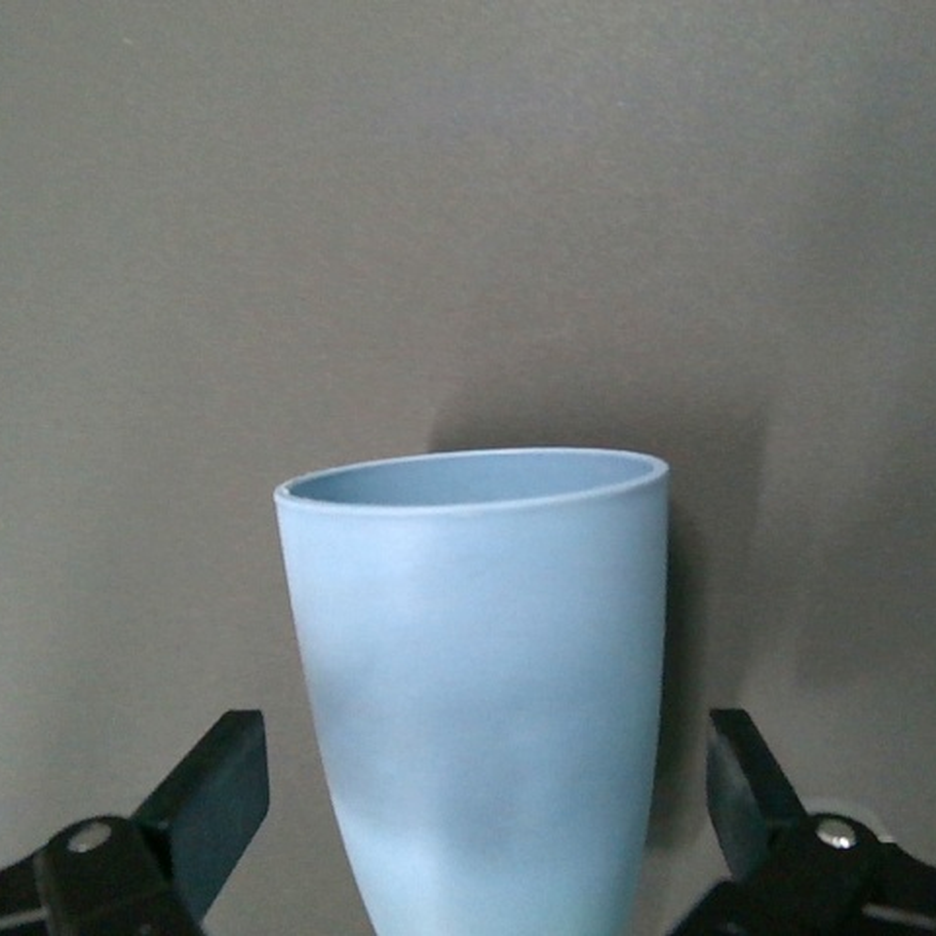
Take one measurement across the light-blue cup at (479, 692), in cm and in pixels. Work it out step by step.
Real span ≈ 7.3 cm
Edges: (309, 692), (660, 692)
Apparent span = 660 - 309 = 351 px
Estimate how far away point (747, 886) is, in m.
0.088
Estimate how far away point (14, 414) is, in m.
0.235
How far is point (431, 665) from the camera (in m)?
0.135
